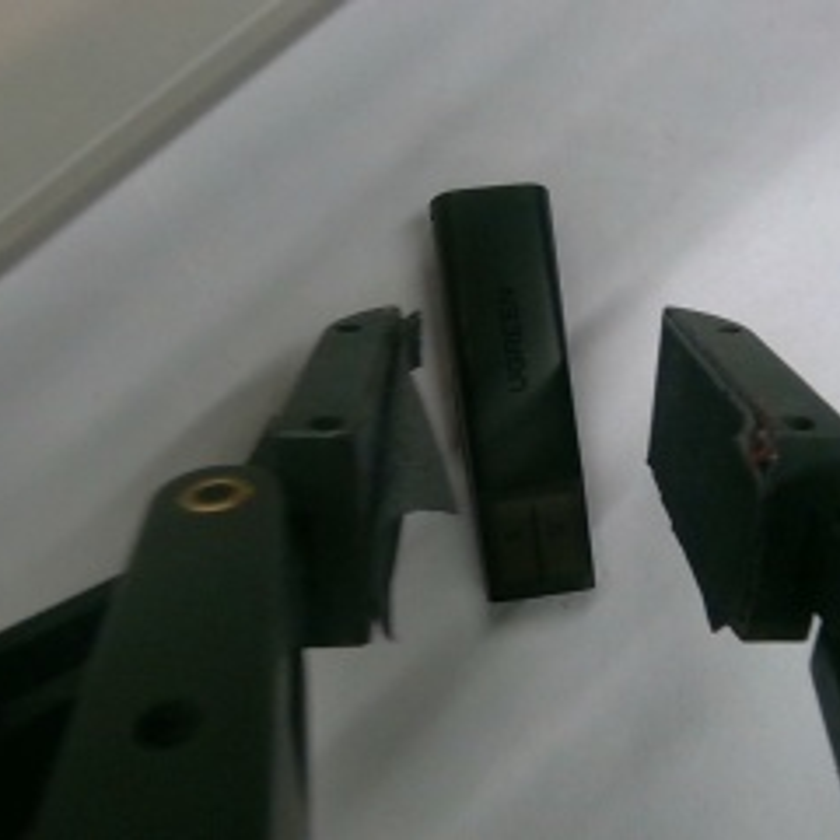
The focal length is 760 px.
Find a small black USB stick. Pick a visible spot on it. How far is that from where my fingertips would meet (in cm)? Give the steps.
Where the fingertips would meet: at (527, 387), depth ~ 10.8 cm
Small black USB stick: at (491, 218), depth ~ 11.4 cm
Ahead = object depth - fingertip depth = 11.4 - 10.8 = 0.6 cm
Right of the fingertips ~ -0.5 cm
Down from the fingertips ~ -2.6 cm
Total distance = sqrt(ahead**2 + right**2 + down**2) = sqrt(0.6**2 + (-0.5)**2 + (-2.6)**2) = 2.7 cm
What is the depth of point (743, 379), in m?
0.09
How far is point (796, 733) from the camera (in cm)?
11.6
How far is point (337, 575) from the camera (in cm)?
8.0
